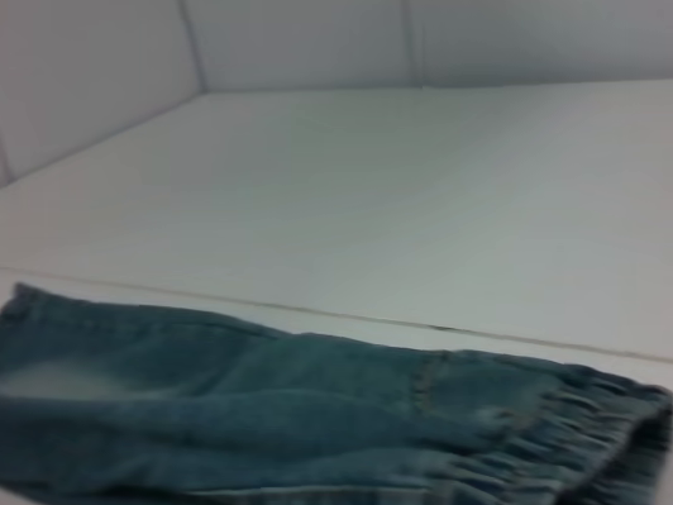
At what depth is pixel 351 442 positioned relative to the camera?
0.35 metres

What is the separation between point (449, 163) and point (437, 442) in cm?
48.3

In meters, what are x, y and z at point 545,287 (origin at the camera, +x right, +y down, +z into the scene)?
(0.142, 0.024, 0.518)

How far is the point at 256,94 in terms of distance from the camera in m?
1.23

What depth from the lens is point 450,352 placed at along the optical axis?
42.5cm

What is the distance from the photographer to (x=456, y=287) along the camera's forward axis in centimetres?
54.2

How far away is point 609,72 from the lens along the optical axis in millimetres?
931

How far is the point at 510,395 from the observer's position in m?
0.38

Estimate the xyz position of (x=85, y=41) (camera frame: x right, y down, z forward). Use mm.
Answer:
(-348, -293, 1074)

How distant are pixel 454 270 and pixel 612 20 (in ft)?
1.65

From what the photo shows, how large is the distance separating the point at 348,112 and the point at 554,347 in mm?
648

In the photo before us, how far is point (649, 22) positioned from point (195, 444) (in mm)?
754

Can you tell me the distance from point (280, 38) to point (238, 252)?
0.57 meters

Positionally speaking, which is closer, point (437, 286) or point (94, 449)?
point (94, 449)

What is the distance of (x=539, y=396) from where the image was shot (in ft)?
1.20

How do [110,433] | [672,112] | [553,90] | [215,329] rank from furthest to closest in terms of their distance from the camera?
1. [553,90]
2. [672,112]
3. [215,329]
4. [110,433]

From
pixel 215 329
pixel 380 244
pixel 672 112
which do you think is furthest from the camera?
pixel 672 112

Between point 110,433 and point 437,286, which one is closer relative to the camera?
point 110,433

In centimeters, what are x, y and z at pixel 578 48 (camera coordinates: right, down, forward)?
(29.7, -25.0, 93.7)

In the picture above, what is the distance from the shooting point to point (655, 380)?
0.41 m

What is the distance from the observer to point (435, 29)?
1019 mm

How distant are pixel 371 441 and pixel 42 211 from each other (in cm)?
65.7

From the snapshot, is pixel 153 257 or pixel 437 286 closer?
pixel 437 286
